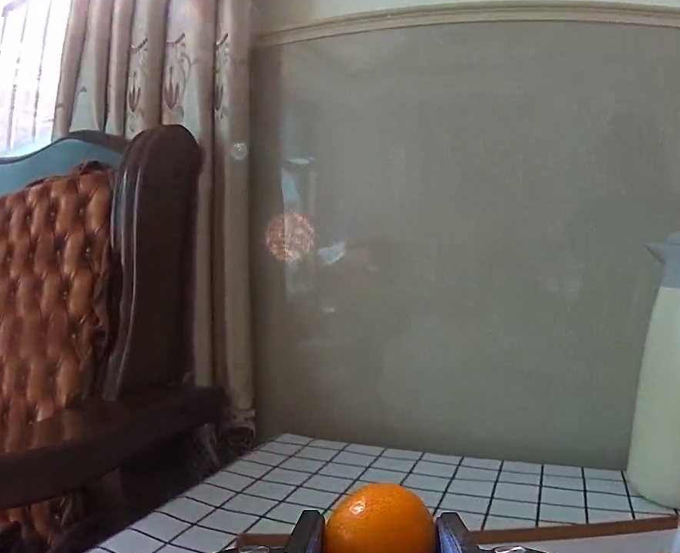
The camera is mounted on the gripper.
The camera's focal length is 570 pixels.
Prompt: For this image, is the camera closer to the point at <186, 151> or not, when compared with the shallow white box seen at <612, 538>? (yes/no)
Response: No.

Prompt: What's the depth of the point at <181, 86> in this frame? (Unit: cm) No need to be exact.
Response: 75cm.

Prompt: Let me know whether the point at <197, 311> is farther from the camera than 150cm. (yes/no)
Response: No.

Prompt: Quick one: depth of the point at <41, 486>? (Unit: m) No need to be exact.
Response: 0.42m.

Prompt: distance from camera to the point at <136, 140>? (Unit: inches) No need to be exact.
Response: 27in.

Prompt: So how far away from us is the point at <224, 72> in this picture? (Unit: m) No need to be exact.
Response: 0.74m.

